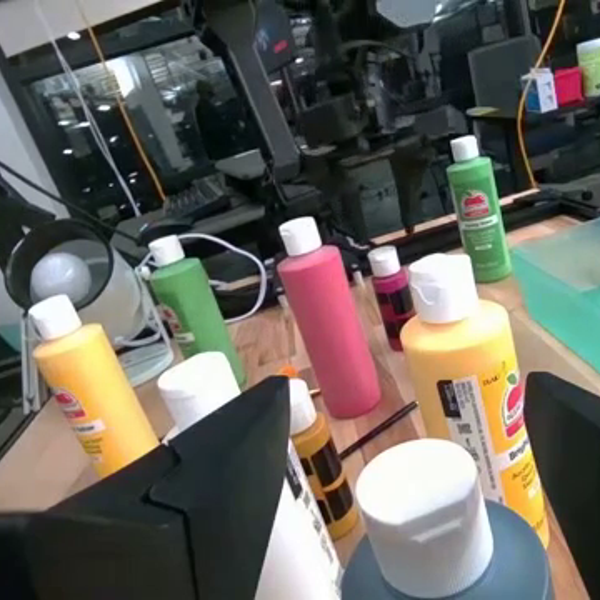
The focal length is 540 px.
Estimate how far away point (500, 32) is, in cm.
365.7
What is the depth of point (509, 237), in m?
0.748
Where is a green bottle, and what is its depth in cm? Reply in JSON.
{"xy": [472, 177], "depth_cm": 58.1}
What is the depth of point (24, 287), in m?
0.561
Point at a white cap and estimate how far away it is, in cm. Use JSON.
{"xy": [419, 497], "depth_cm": 12.3}
